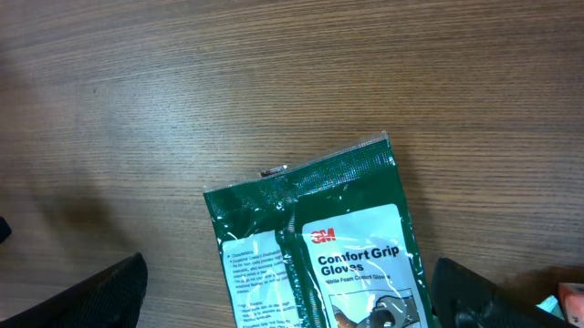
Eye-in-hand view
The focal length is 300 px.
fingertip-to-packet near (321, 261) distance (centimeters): 9.6
